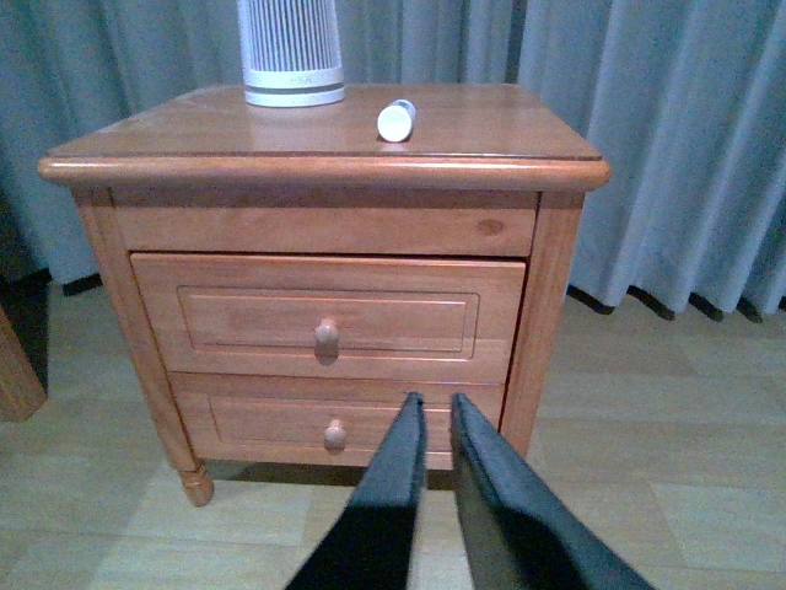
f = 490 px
| camera-to-drawer seen at (326, 317) distance (cm) | 48 |
| the drawer seen at (326, 317) offset left or right of the jaws (cm) | left 8 |
| gripper tip distance to the medicine bottle seen at (396, 119) (cm) | 36 |
